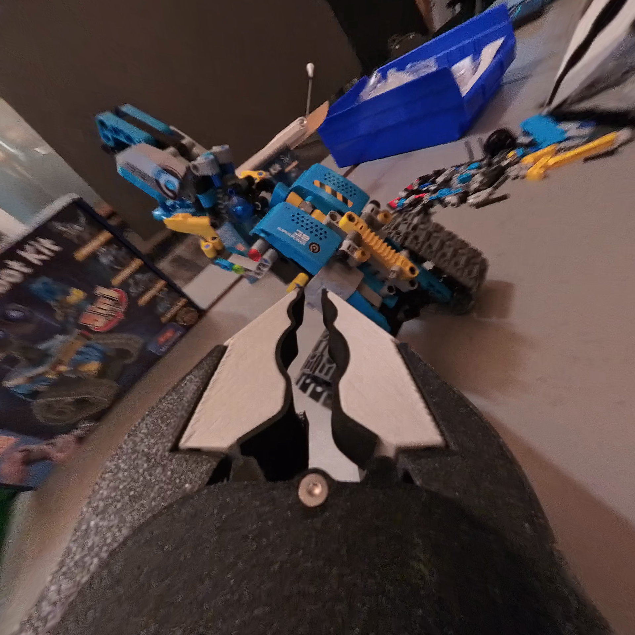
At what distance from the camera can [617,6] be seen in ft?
0.749

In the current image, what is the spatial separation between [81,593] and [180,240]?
4227mm

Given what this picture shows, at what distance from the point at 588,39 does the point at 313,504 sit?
1.395 feet

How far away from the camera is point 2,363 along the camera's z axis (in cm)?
30.1

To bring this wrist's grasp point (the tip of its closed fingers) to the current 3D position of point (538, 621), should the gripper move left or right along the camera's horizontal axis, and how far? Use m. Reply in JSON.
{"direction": "right", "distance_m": 0.031}

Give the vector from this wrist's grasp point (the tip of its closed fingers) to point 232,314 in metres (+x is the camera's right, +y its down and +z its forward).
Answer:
(-0.135, 0.009, 0.267)

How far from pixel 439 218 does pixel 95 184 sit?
1.487ft

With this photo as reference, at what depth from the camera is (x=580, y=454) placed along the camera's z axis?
0.144 metres

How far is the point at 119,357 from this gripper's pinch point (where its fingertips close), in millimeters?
377

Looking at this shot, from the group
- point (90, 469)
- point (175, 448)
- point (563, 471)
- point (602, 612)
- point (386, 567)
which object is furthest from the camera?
point (90, 469)

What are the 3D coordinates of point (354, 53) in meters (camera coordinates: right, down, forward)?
(0.059, -0.420, 0.425)

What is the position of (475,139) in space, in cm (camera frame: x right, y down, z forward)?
(23.9, -27.0, 40.3)

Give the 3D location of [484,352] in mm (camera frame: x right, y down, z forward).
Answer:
(126, 26, 201)

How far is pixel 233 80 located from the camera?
0.382 meters

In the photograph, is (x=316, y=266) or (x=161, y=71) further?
(x=161, y=71)

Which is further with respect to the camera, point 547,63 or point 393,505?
point 547,63

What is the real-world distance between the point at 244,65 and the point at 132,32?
0.140 m

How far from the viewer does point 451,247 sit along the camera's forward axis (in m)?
0.207

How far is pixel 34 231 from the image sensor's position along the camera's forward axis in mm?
292

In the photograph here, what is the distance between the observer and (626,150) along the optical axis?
10.02 inches

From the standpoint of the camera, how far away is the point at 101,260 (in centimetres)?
34.1

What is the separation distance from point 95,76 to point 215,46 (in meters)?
0.160

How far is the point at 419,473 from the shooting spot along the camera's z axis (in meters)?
0.058

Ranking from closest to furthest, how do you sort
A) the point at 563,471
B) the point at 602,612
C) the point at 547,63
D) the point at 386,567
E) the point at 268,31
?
the point at 386,567
the point at 602,612
the point at 563,471
the point at 268,31
the point at 547,63

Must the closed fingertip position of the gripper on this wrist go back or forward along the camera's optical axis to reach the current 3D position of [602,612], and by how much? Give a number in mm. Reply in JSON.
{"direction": "back", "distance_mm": 41}

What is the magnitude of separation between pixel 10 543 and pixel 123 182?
46.4 centimetres

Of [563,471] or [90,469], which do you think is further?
[90,469]
